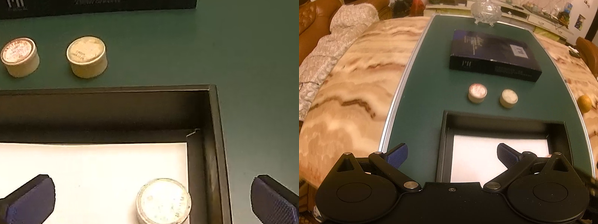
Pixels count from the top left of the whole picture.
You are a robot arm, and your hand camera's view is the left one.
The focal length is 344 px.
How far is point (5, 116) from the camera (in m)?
0.29
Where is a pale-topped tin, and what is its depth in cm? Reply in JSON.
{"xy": [87, 56], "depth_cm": 33.9}
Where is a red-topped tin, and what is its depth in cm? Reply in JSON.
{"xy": [19, 56], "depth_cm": 34.4}
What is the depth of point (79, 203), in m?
0.27
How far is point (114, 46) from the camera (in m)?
0.38
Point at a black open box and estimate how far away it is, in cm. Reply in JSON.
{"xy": [216, 149], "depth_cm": 23.1}
